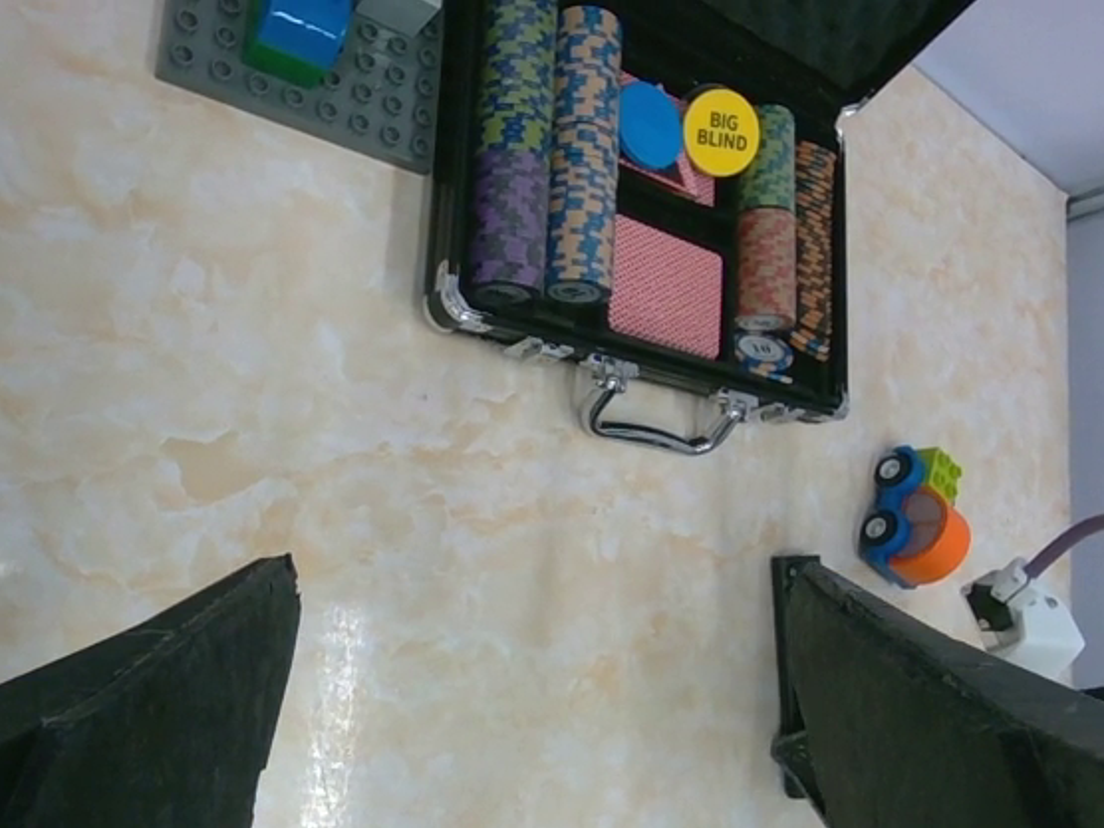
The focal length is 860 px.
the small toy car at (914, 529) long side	9.8 centimetres
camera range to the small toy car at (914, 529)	59.1 centimetres
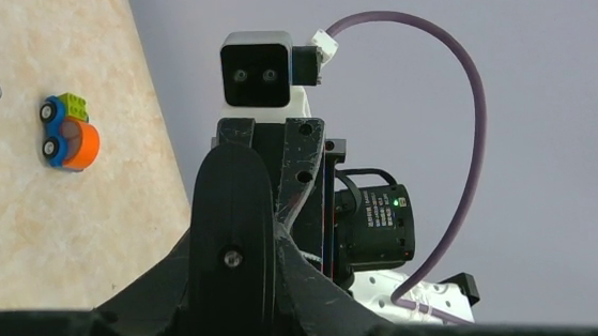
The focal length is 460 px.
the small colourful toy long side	10.1 centimetres
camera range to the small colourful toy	57.9 centimetres
